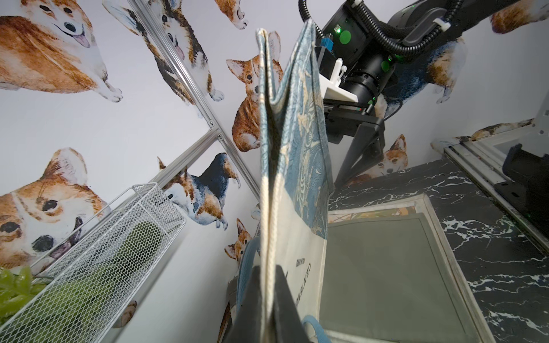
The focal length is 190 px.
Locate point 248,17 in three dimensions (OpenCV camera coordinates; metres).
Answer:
(-0.065, -0.448, 0.610)

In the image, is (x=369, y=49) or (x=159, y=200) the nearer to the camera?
(x=369, y=49)

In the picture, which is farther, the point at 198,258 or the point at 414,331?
the point at 198,258

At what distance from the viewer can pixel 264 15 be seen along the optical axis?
597 millimetres

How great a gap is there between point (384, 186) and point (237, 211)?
55.1 centimetres

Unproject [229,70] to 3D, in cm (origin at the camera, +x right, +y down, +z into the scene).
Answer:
(-14.5, -33.2, 70.4)

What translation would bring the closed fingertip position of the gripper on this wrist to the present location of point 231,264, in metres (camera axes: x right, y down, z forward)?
(-0.131, 0.270, 0.584)

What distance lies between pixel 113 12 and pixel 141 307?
77.5 centimetres

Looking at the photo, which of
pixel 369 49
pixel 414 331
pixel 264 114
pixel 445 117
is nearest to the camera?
pixel 264 114

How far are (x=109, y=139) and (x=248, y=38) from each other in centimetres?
49.8

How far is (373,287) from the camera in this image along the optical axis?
0.41m

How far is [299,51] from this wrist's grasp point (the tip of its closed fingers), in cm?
11.4

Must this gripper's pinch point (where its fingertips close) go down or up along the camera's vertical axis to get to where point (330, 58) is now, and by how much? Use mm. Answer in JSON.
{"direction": "up", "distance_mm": 157}

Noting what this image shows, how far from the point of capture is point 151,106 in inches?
23.71

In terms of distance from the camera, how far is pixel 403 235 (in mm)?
459

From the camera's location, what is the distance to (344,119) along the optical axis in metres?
0.24

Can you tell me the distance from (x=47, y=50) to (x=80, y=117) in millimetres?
149

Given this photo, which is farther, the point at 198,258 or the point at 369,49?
the point at 198,258

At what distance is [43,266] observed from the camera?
12.71 inches

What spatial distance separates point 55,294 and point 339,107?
43.0 cm

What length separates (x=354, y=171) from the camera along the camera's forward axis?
0.760 ft

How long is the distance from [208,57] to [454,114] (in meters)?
0.83

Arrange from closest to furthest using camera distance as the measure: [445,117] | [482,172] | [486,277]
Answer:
[486,277], [482,172], [445,117]

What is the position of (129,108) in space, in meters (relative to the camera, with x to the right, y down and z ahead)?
(-0.391, -0.156, 0.542)

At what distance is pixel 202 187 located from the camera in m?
0.67

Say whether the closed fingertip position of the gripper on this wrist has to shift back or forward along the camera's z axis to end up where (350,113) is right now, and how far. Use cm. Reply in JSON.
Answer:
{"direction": "forward", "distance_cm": 14.1}

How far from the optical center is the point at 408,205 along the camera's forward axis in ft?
1.73
